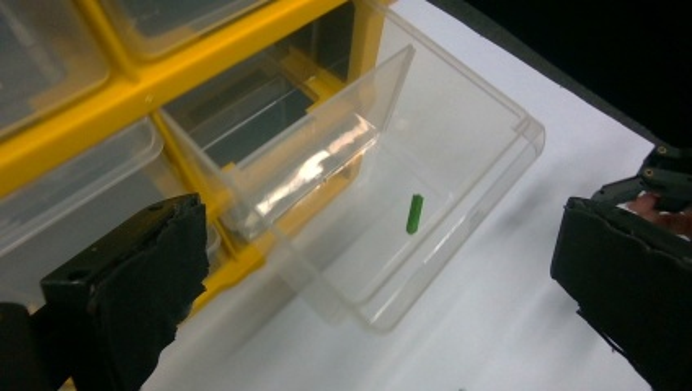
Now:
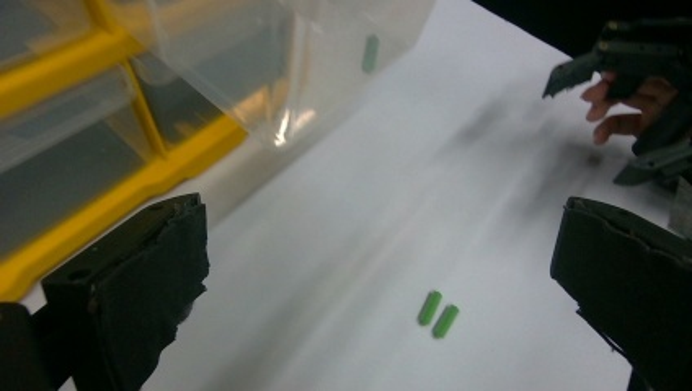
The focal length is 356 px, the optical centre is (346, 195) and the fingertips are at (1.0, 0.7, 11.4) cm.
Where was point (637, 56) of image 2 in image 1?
[683, 186]
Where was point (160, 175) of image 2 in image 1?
[233, 276]
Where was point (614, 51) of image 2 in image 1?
[659, 179]
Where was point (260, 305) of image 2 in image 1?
out of view
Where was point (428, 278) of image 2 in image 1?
[460, 377]
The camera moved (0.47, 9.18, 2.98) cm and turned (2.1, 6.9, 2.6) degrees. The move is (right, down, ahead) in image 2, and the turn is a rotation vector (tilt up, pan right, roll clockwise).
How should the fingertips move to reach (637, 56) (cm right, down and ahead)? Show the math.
Match in image 1: (683, 186)
Lens distortion: small
Without the rotation = (683, 186) rotated by (-2.1, -6.9, -2.6) degrees = (609, 186)
Shift in y = 186 − 56 = 130 px
Pixels from centre = 186 − 195 = -9 px
Depth = (focal length × move down − pixels from centre × move ahead) / shift = (356 × 9.18 − (-9) × 2.98) / 130 = (3268.08 − (-26.82)) / 130 = 3294.9 / 130 = 25.3 cm
Right of the camera ≈ 20.9 cm
Down from the camera ≈ -10.1 cm
Offset = (right, down, depth) − fingertips = (20.9, -10.1, 25.3) − (1.0, 0.7, 11.4) = (19.9, -10.8, 13.9) cm
Would the fingertips close on that exact spot? no
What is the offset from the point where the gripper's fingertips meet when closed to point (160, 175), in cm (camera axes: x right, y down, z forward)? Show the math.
Match in image 1: (233, 276)
Lens distortion: small
Without the rotation = (233, 276) rotated by (-2.1, -6.9, -2.6) degrees = (187, 300)
Shift in y = 300 − 175 = 125 px
Pixels from centre = 300 − 195 = 105 px
Depth = (focal length × move down − pixels from centre × move ahead) / shift = (356 × 9.18 − 105 × 2.98) / 125 = (3268.08 − 312.9) / 125 = 2955.18 / 125 = 23.6 cm
Right of the camera = (x − centre x) × depth / focal length = (160 − 346) × 23.6 / 356 = -12.3 cm
Down from the camera = (y − centre y) × depth / focal length = (175 − 195) × 23.6 / 356 = -1.3 cm
Offset = (right, down, depth) − fingertips = (-12.3, -1.3, 23.6) − (1.0, 0.7, 11.4) = (-13.3, -2.0, 12.2) cm
Would the fingertips close on that exact spot? no
